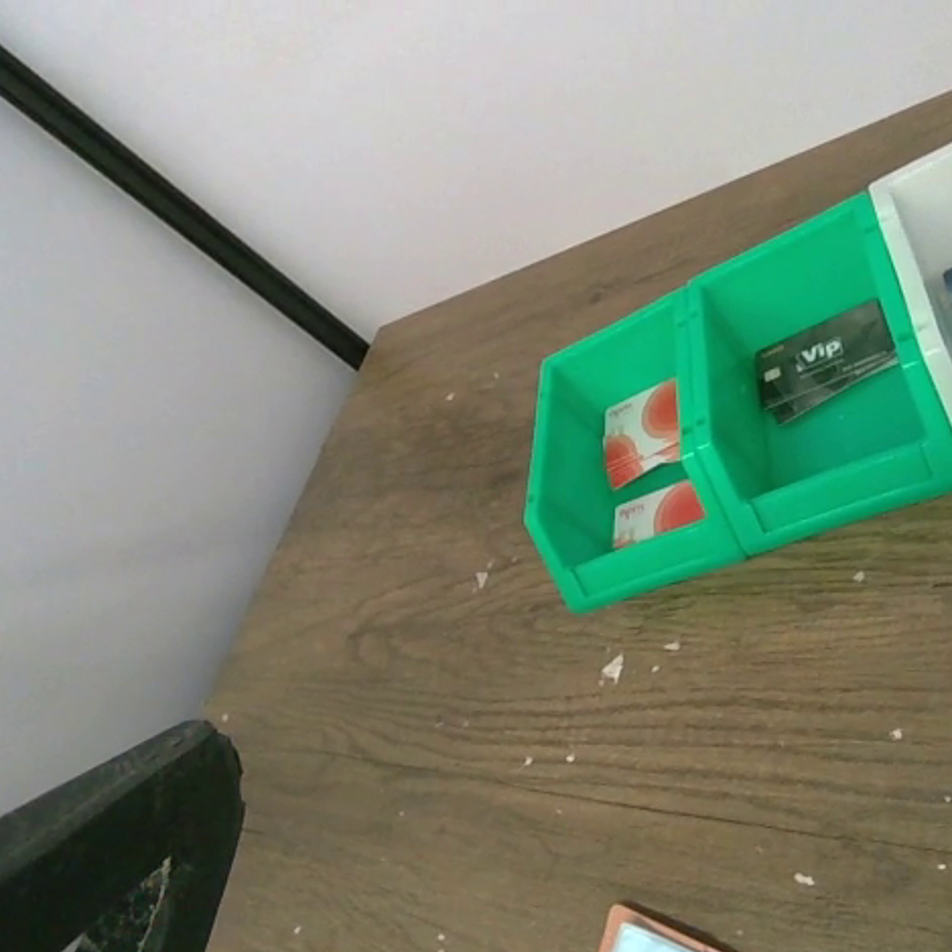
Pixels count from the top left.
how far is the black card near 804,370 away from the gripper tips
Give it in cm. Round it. 44
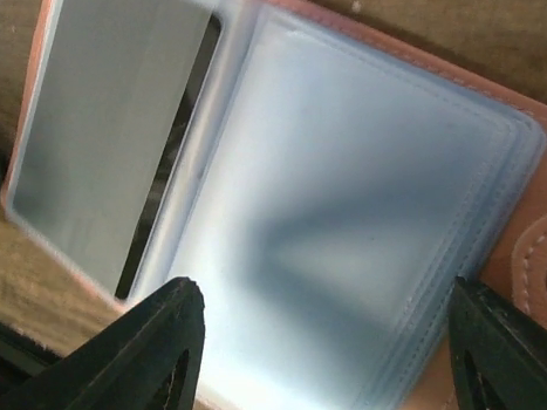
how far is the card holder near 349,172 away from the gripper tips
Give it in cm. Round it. 3
